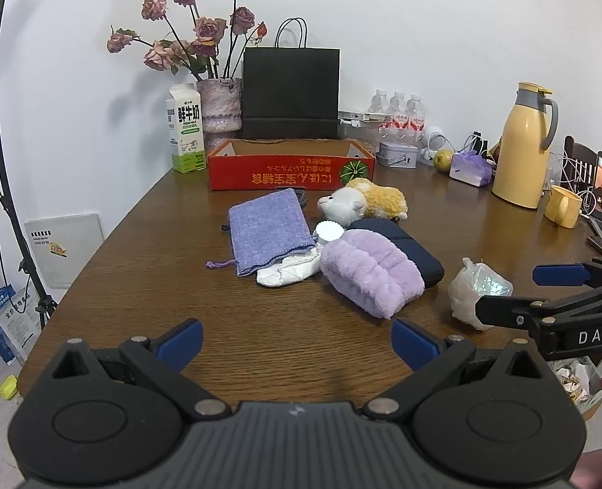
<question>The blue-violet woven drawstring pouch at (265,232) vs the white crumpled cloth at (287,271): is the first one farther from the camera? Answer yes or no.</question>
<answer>yes</answer>
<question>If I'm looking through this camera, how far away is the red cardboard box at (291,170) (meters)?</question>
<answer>Around 0.545 m.</answer>
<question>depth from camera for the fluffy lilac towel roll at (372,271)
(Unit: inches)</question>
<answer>Depth: 9.8 in.</answer>
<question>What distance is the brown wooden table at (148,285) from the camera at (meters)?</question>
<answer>I'd say 0.288 m.</answer>
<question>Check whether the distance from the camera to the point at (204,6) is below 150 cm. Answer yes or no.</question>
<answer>yes</answer>
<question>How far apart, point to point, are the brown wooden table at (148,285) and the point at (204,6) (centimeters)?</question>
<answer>Around 81.6 cm, point to point.</answer>
